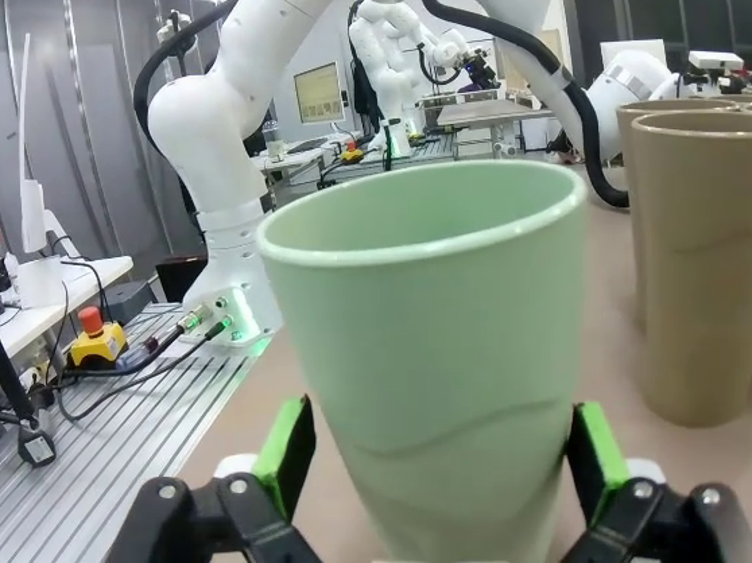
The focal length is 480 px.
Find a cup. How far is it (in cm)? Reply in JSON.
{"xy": [442, 360], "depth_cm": 8.7}
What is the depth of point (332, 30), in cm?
323.5
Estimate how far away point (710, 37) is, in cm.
520.5
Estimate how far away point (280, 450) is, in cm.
10.4
